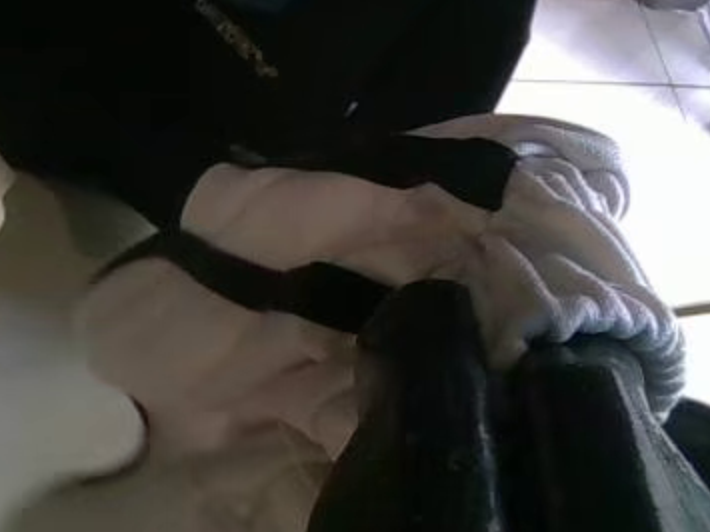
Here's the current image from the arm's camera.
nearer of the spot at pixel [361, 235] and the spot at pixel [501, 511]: the spot at pixel [501, 511]
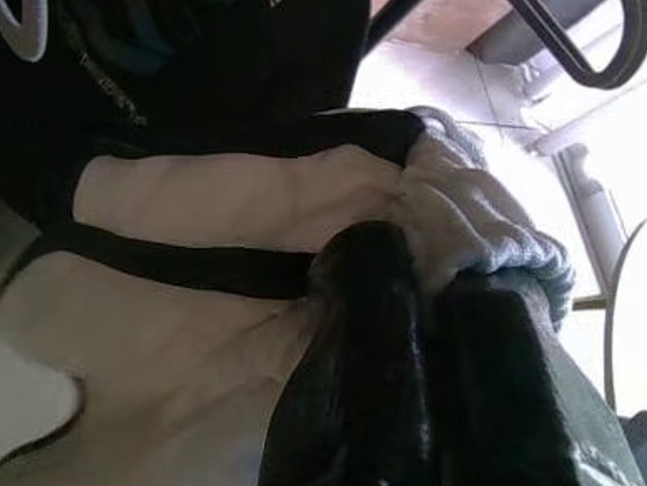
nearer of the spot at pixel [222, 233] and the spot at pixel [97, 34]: the spot at pixel [222, 233]
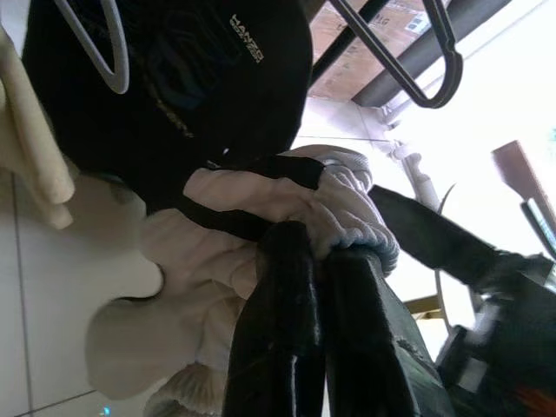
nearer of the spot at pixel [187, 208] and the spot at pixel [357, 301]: the spot at pixel [357, 301]
